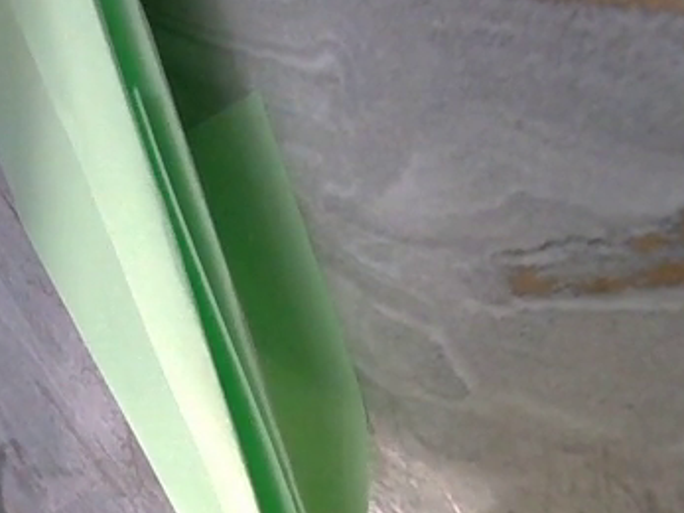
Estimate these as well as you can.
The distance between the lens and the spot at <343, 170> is 77mm.
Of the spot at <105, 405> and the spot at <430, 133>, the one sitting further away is the spot at <105, 405>.
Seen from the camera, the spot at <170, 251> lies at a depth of 103mm.
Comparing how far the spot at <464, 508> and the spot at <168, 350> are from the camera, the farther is the spot at <168, 350>.
